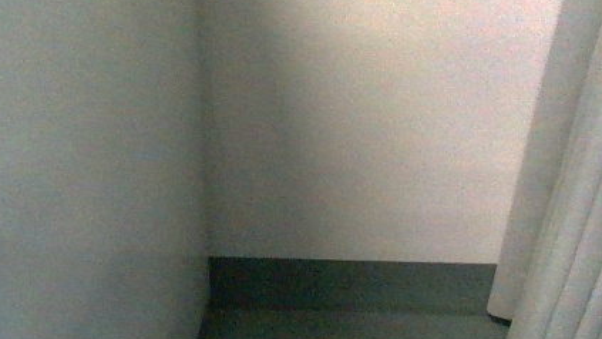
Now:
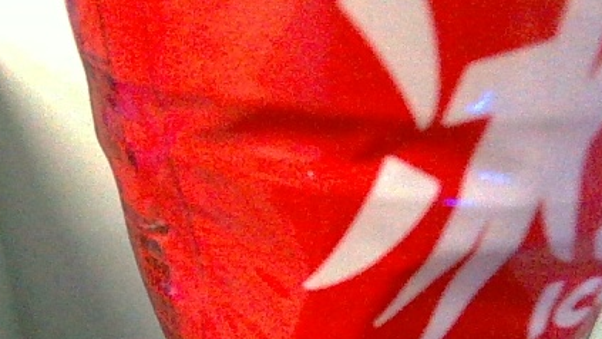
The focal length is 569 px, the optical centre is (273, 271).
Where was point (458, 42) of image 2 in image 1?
out of view
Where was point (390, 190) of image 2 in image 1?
out of view
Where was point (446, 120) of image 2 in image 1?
out of view
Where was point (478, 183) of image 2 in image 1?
out of view
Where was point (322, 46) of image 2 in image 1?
out of view
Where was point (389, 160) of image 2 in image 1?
out of view
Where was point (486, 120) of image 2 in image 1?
out of view
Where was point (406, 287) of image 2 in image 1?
out of view
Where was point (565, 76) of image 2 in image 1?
out of view
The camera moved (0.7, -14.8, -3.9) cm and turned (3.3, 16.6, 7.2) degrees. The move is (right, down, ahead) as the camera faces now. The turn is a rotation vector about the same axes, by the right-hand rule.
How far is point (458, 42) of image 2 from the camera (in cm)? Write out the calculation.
Match in image 1: out of view, so can't triangulate
Estimated depth ≈ 4.9 cm
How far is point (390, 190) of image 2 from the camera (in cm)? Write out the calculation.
Match in image 1: out of view, so can't triangulate
Estimated depth ≈ 5.3 cm
